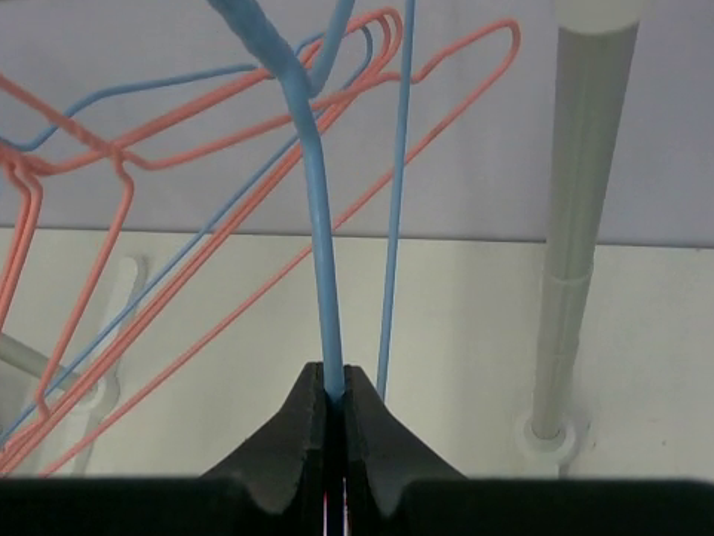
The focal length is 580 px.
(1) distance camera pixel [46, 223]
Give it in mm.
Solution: 835 mm
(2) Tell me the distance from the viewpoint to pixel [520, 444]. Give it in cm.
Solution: 53.8 cm
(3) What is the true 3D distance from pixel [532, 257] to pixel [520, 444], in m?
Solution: 0.218 m
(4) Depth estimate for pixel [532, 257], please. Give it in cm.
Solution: 65.8 cm
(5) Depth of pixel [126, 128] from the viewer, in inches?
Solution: 23.9 in
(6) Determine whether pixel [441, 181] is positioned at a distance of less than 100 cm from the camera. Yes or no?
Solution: yes
